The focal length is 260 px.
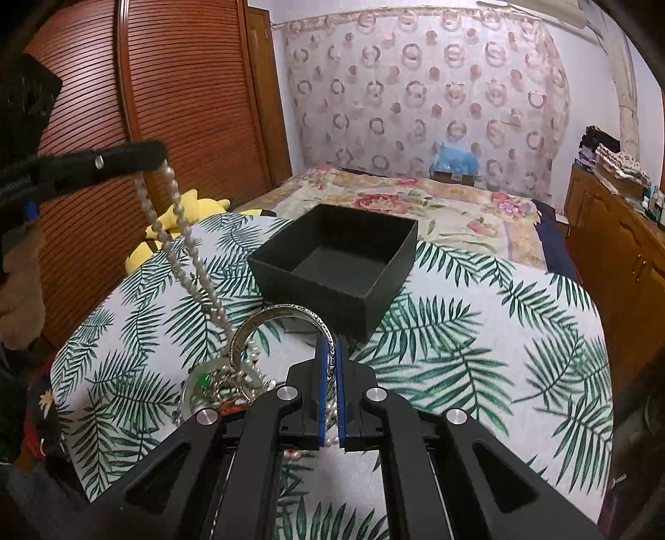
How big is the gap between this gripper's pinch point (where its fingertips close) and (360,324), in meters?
0.072

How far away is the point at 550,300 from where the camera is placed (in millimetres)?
211

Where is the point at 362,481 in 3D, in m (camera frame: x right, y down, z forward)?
(0.021, 0.132, 0.129)

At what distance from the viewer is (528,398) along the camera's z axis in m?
0.144

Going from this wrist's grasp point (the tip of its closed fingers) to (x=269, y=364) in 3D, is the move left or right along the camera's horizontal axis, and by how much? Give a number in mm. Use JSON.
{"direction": "left", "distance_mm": 54}

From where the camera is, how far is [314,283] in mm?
198

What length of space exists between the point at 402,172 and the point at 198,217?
171.4 centimetres

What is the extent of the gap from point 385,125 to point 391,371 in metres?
2.040

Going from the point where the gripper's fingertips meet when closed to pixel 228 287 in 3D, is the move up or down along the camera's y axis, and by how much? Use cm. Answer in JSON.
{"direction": "up", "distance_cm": 2.7}

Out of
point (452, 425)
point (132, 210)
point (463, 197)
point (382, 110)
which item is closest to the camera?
point (452, 425)

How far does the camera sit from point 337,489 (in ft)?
0.415

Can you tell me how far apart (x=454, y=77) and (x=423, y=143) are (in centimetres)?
62.5

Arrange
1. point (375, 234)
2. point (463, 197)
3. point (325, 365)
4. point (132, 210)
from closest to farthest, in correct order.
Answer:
point (325, 365) → point (375, 234) → point (132, 210) → point (463, 197)

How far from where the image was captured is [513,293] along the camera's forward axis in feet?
0.753

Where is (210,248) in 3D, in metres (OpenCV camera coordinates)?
(-0.197, -0.052, 0.385)

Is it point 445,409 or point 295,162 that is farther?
point 295,162

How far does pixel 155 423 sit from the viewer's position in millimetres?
165

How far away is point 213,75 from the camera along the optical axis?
815mm

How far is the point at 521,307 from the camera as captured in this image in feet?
0.701

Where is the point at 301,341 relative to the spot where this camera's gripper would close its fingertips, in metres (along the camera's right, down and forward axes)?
(-0.027, 0.018, 0.096)

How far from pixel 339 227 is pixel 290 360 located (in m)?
0.172

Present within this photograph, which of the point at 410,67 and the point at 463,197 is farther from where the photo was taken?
the point at 410,67

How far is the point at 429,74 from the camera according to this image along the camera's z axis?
1.308 m

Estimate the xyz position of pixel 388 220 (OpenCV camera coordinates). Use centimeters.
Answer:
(6.2, -6.5, 26.9)

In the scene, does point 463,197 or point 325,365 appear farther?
point 463,197

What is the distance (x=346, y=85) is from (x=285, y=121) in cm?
70.4

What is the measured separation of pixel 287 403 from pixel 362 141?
2193 mm
